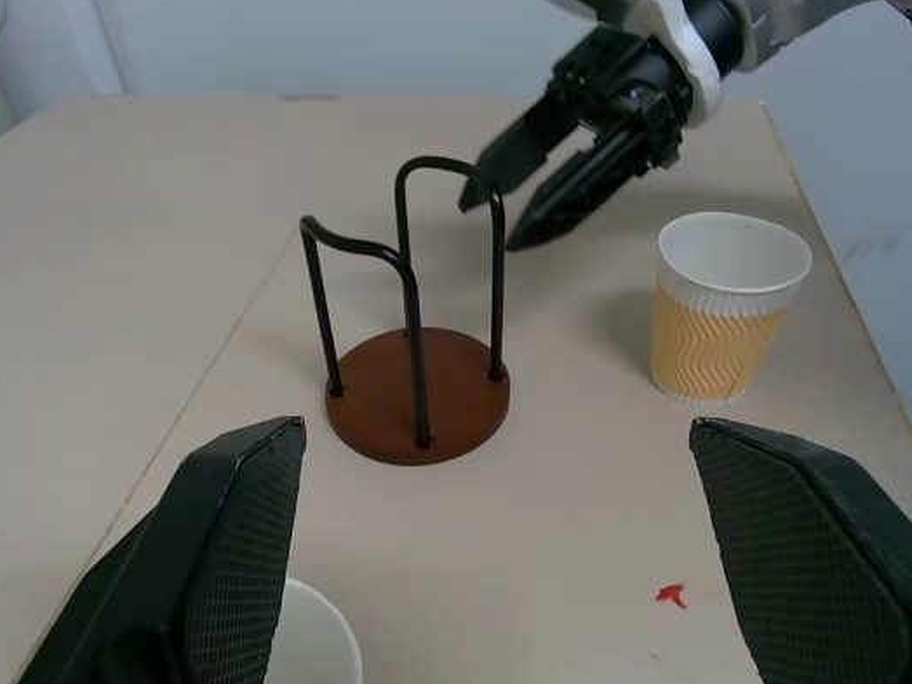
Input: What is the length of the cup @ (x=731, y=270) at its widest or tallest, whichever is longer?
(1) 9.9 cm
(2) 4.8 cm
Output: 1
Input: I'm about to grab the cup @ (x=731, y=270). How wide is it?
(1) 5.9 cm
(2) 8.8 cm
Output: 1
Input: Now find how far the holder @ (x=383, y=413) is from the cup @ (x=731, y=270).
(1) 20.0 cm
(2) 28.2 cm
Output: 1
Input: Please tell me the depth of the holder as seen from the camera.
(1) 66.9 cm
(2) 120.9 cm
(3) 37.1 cm
(4) 218.3 cm
Output: 3
